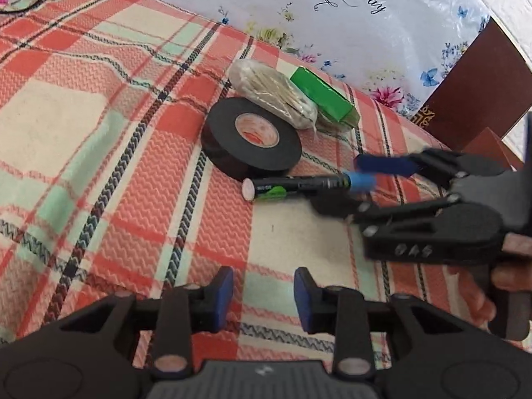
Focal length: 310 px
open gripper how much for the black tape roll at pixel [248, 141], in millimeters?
70 millimeters
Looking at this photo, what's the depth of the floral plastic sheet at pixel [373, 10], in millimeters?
352 millimeters
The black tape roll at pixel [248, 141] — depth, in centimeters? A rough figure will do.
22 centimeters
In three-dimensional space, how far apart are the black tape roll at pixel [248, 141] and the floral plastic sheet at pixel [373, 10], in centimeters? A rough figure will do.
31 centimeters
